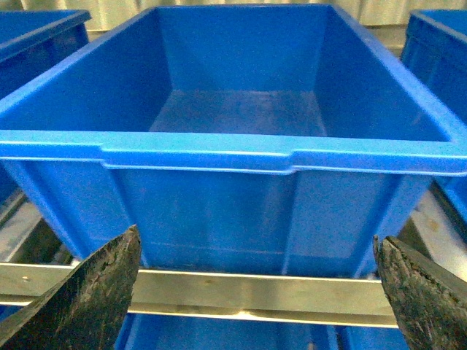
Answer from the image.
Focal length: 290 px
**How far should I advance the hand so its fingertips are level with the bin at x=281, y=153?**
roughly 7.4 cm

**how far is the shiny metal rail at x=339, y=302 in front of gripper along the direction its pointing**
roughly 10.1 cm

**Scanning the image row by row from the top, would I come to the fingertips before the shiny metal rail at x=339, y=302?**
yes

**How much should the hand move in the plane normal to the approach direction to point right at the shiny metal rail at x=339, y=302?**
9.2 cm right, 16.7 cm down

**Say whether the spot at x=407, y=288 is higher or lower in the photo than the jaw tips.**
lower

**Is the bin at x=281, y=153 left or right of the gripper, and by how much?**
1.9 cm right

